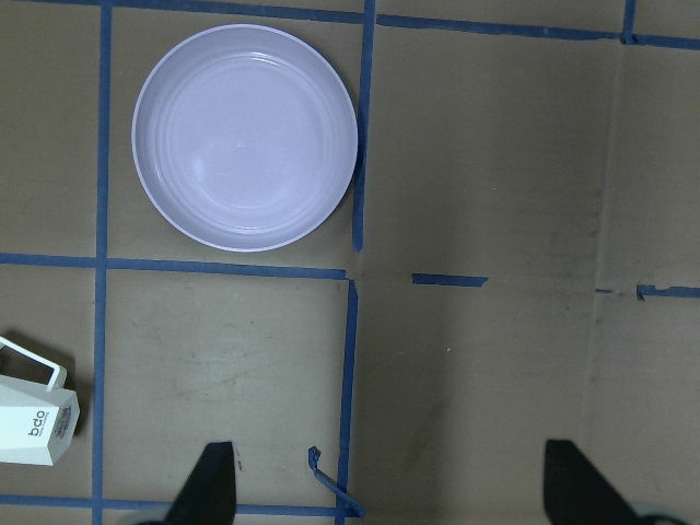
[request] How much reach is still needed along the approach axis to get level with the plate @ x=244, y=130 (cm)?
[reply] 30.9 cm
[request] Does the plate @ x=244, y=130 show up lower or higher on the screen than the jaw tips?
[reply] higher
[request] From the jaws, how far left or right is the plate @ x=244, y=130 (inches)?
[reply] 4.4 in to the left
